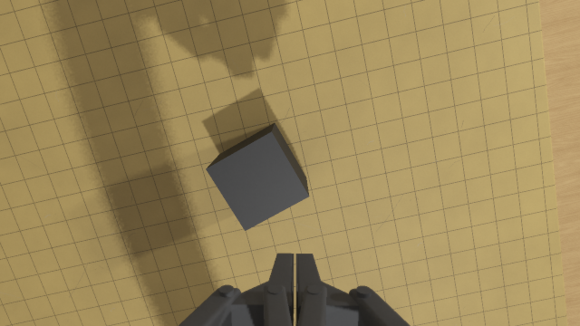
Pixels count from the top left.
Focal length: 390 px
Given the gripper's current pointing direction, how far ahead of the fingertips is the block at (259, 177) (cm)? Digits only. 10.5
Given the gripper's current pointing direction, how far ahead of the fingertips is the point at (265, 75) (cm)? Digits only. 15.6
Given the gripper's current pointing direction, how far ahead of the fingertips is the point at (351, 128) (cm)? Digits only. 15.6
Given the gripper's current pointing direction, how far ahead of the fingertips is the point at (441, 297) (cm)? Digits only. 15.4
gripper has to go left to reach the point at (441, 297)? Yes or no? no
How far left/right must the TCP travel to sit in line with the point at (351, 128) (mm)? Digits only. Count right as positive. 42
